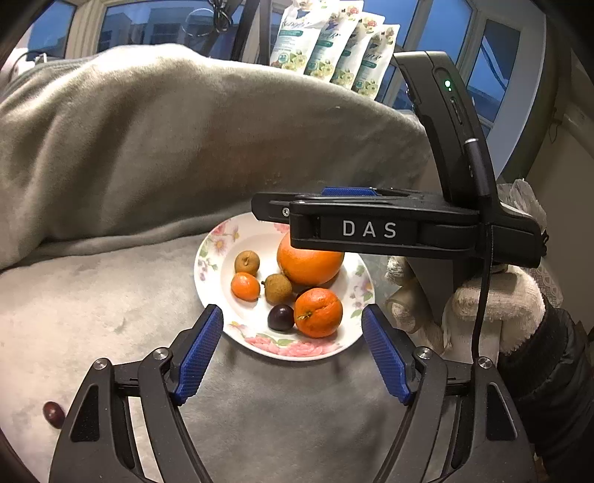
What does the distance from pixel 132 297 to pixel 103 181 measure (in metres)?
0.120

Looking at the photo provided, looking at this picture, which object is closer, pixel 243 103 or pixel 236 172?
pixel 243 103

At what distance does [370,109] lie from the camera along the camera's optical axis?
25.1cm

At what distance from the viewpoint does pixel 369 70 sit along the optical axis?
1.219 feet

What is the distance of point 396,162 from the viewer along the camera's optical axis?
0.345m

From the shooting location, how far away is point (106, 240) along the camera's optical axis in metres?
0.198

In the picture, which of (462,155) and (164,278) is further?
(164,278)

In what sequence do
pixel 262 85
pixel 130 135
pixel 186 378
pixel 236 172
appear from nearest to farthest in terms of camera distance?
pixel 186 378
pixel 130 135
pixel 262 85
pixel 236 172

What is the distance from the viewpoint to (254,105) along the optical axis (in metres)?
0.187

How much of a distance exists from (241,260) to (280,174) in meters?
0.120

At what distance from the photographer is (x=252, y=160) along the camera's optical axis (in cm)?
23.4

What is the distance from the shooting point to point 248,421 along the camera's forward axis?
0.429ft

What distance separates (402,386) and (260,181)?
25.2 cm

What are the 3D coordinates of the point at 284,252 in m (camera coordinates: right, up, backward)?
(-0.008, -0.005, -0.210)

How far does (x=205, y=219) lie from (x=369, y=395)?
0.260m

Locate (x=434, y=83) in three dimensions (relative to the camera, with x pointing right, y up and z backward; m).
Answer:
(0.063, 0.073, -0.067)

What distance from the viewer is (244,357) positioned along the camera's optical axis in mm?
170
